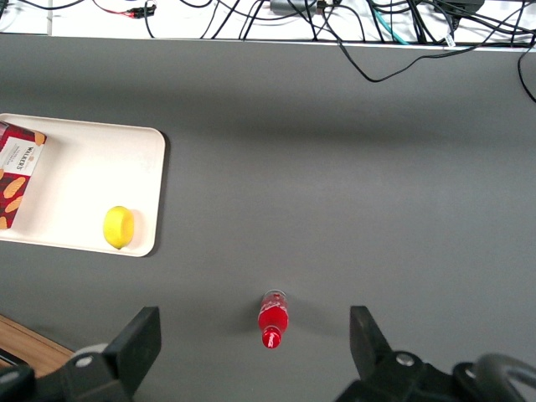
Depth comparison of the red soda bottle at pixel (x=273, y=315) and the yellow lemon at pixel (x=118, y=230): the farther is the yellow lemon.
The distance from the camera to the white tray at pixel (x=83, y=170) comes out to 26.8 inches.
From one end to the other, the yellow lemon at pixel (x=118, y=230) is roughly 3.3 inches.
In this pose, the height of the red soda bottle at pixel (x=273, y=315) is 7.3 inches.
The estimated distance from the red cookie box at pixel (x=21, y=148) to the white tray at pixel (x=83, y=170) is 4.5 inches.
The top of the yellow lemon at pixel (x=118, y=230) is 1.9 inches above the tabletop.
